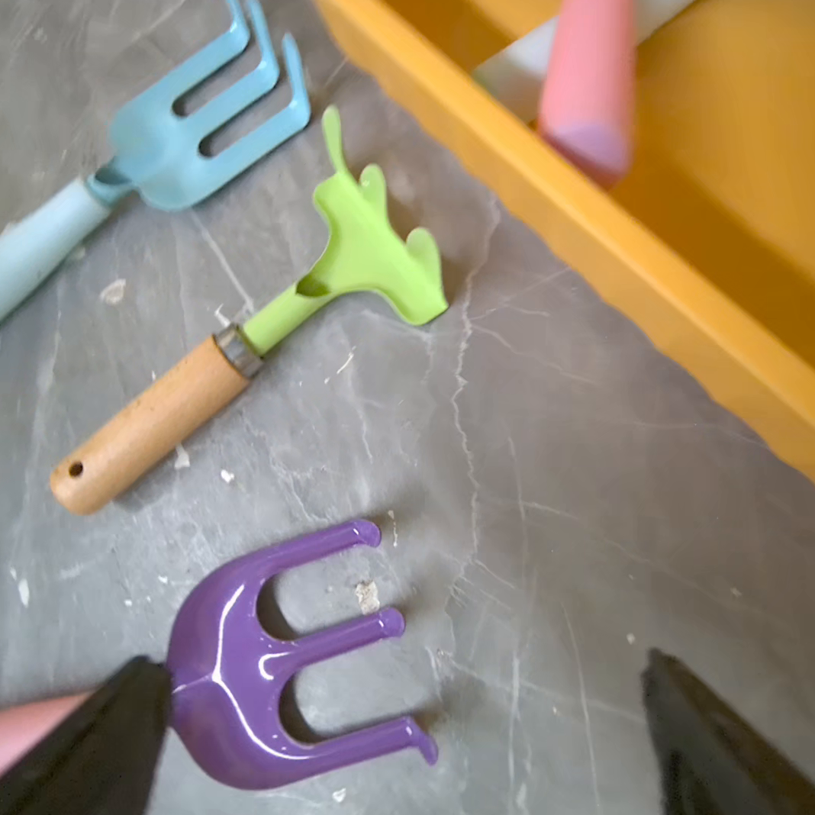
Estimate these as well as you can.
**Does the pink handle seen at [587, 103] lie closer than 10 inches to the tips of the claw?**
Yes

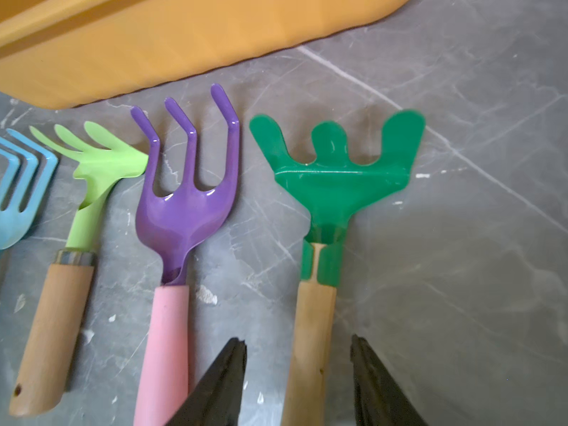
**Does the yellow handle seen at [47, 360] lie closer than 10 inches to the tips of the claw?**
Yes

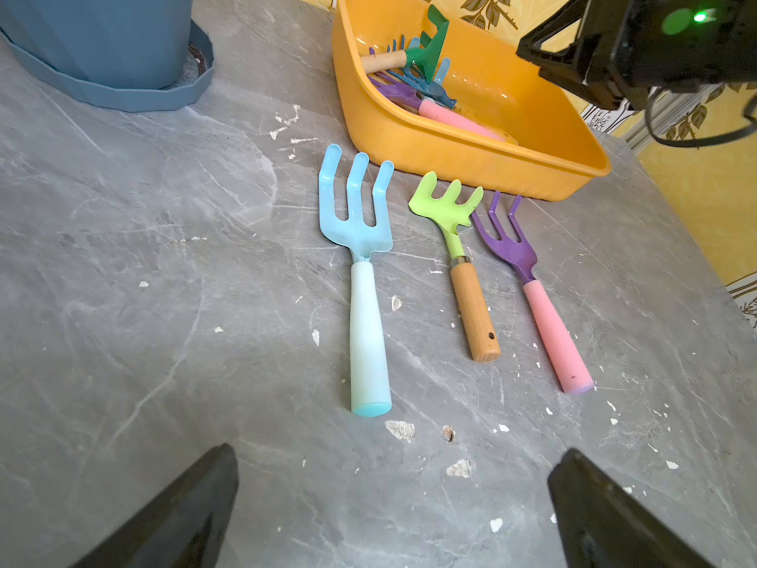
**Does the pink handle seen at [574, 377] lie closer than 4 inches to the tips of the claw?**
No

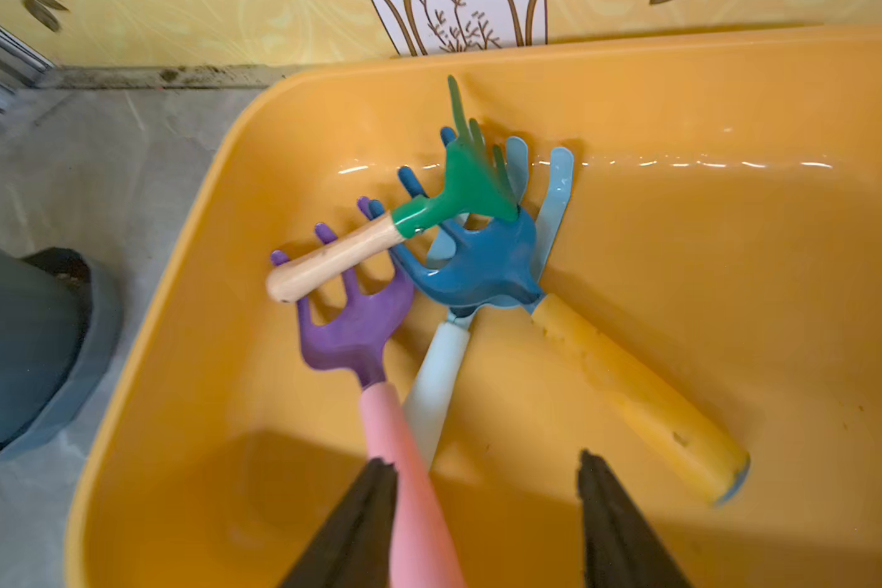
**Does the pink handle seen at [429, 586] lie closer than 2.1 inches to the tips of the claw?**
No

